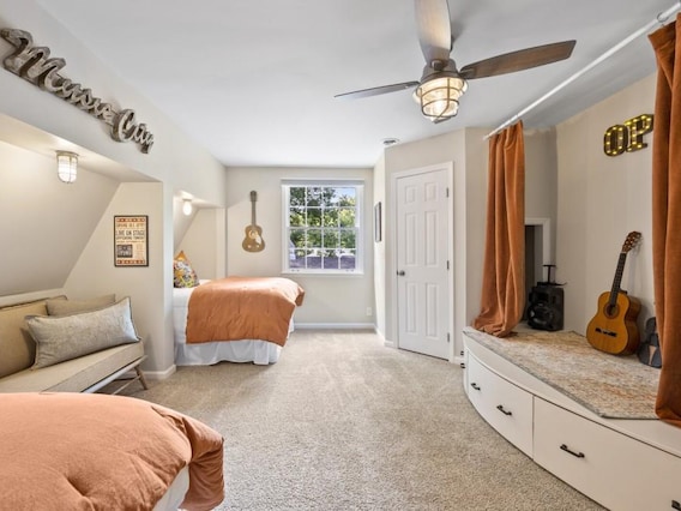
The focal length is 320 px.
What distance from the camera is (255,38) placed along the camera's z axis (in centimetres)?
184

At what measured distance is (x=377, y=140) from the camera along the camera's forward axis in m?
3.61

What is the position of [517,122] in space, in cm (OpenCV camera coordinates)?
(146, -110, 277)

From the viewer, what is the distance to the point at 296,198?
4.92m

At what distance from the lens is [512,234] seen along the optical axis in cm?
276

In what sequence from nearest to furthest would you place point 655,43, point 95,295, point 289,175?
1. point 655,43
2. point 95,295
3. point 289,175

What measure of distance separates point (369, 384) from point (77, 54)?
307 cm

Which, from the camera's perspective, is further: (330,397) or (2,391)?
(330,397)

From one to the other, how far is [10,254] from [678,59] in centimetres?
393

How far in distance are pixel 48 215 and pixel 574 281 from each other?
424 centimetres

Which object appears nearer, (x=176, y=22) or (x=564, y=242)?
(x=176, y=22)

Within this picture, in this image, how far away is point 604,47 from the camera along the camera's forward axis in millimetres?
2033

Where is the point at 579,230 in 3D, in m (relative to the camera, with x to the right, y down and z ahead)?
(2.05, -0.21, 2.88)

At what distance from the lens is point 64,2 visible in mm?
1536

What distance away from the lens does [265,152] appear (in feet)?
13.2

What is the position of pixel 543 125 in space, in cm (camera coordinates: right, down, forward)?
(194, -124, 320)

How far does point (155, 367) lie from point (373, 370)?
203 centimetres

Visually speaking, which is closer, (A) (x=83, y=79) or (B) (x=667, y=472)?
(B) (x=667, y=472)

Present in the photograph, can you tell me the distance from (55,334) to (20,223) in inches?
30.6

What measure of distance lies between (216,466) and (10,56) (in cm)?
197

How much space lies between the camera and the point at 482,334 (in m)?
2.85

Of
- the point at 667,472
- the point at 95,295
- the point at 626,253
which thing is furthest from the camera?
the point at 95,295

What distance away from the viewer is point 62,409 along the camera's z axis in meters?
0.93
